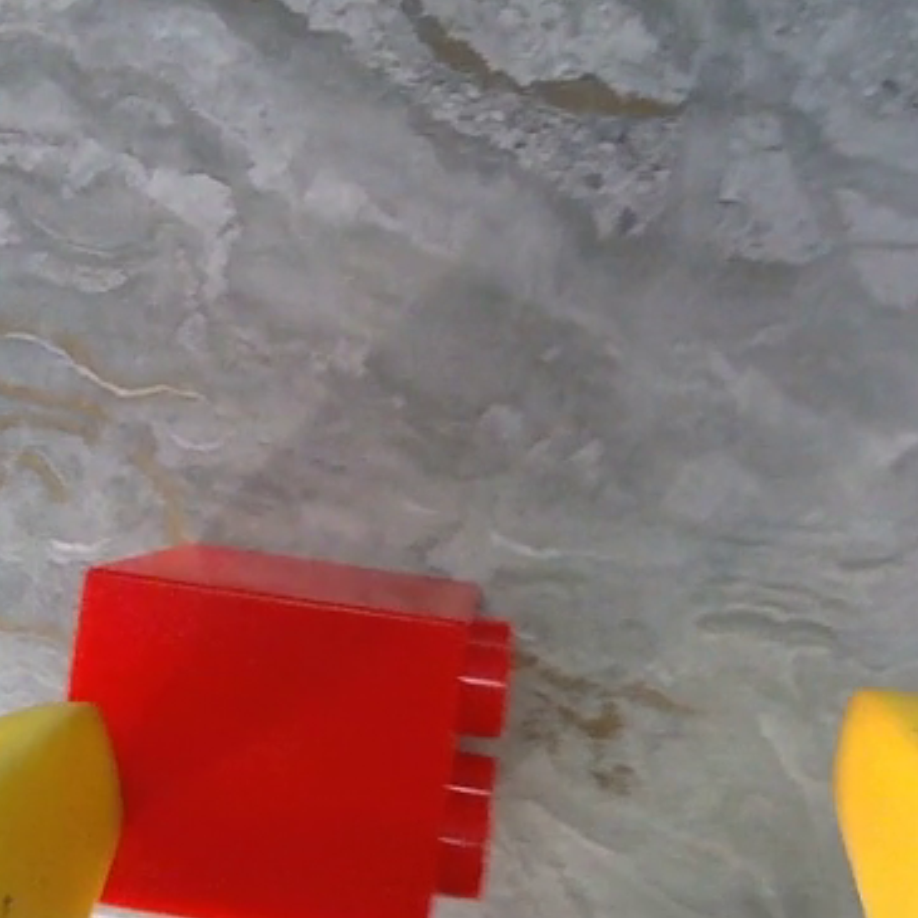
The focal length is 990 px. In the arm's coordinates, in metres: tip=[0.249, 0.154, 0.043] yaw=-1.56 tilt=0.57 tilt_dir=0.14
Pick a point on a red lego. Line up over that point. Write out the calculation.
Red lego: at (272, 740)
Spot straight below the gripper: (475, 746)
Offset right in the picture: about -0.020 m
Offset up in the picture: about 0.001 m
Picture right, in the arm's axes = (cos(yaw), sin(yaw)) = (cos(-1.56), sin(-1.56)) = (0.011, -1.000)
Picture up, in the arm's axes = (-sin(yaw), cos(yaw)) = (1.000, 0.011)
Move = offset right * picture right + offset up * picture up = -0.020 * (0.011, -1.000) + 0.001 * (1.000, 0.011) = (0.001, 0.020) m
Goal = tip + move = (0.249, 0.154) + (0.001, 0.020) = (0.250, 0.174) m
Length of the move = sqrt(0.001^2 + 0.020^2) = 0.02002 m
Already lined up (within 0.02 m)? 0.02002 >= 0.02, so no
